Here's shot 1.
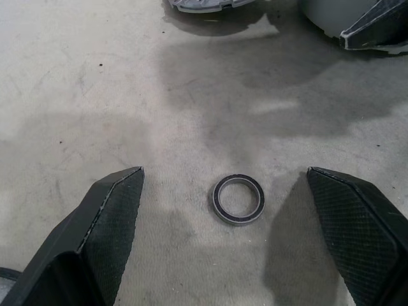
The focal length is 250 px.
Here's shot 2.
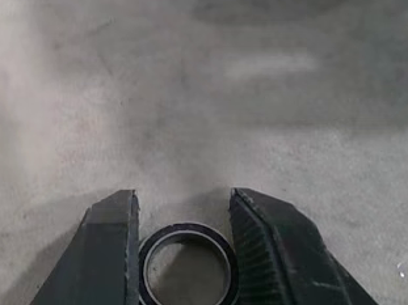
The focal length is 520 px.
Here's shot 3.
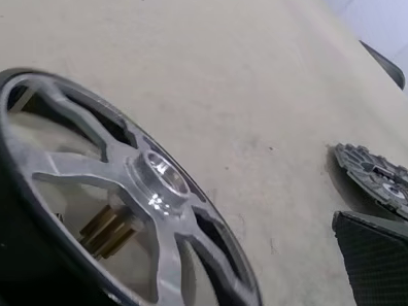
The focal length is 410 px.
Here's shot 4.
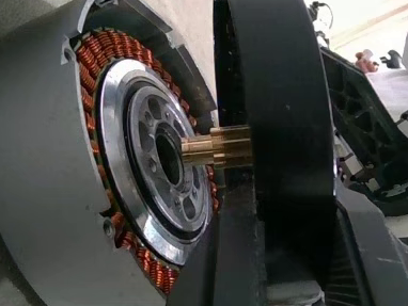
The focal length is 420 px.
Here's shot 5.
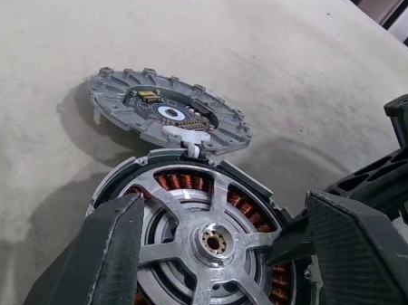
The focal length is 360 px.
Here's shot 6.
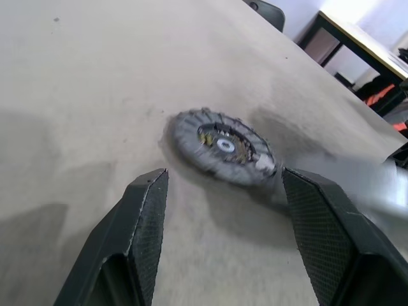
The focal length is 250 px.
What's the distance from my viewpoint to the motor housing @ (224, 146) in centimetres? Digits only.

18.4

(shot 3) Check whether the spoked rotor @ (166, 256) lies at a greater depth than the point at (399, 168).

nope

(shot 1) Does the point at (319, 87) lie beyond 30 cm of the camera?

nope

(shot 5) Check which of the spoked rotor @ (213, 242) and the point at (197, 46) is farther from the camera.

point at (197, 46)

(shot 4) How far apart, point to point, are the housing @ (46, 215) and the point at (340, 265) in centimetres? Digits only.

6.7

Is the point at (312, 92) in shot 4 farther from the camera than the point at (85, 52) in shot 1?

nope

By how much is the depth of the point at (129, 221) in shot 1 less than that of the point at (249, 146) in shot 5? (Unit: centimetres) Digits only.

12.1

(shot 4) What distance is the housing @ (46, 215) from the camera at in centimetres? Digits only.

10.1

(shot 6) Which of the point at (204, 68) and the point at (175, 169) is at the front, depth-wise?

point at (175, 169)

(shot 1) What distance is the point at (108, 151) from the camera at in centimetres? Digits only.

11.6

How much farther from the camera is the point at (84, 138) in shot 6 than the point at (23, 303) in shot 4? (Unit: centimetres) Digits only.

3.7

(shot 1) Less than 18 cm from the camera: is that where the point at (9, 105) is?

yep

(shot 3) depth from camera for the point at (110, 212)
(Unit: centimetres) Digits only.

9.5

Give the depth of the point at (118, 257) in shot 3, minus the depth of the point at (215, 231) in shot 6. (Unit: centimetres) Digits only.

-3.9

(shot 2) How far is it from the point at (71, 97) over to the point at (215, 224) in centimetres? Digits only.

4.6

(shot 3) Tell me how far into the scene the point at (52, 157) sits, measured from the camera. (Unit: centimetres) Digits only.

7.7

